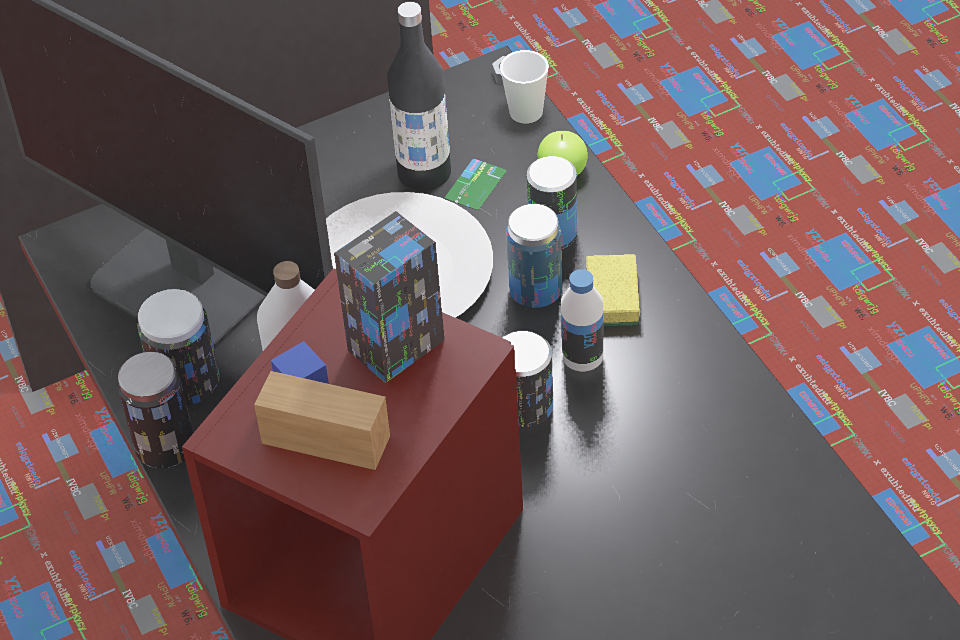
Give me the range from the camera to the bottle located at (582,323). [m] Looks like 2.79 meters.
The sponge located at (616,287) is how far from the bottle located at (582,323), in m? Just about 0.14 meters.
Is the box located at (390,295) or is the can located at (555,192) the farther one from the camera? My answer is the can.
